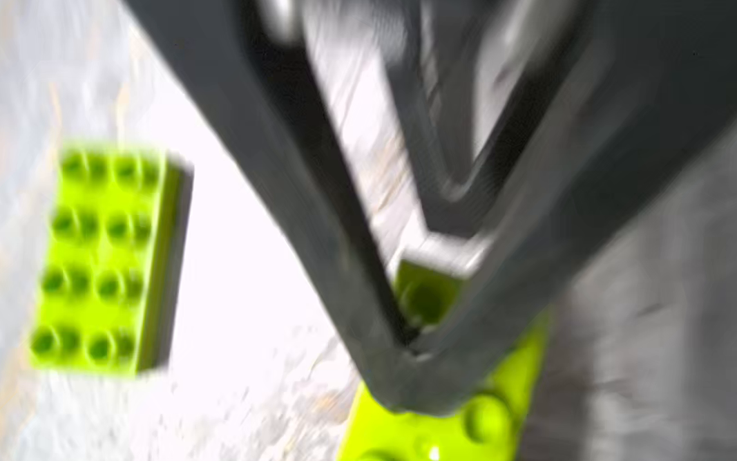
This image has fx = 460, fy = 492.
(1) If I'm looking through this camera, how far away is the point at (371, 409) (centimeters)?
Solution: 9.3 centimeters.
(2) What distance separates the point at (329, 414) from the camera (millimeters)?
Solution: 148 millimeters.
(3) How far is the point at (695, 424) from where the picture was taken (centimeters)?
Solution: 13.2 centimeters.
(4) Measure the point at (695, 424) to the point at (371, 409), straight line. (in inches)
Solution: 4.5 inches.
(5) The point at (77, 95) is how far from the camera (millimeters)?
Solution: 170 millimeters.
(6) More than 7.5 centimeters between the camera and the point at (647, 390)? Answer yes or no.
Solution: Yes.
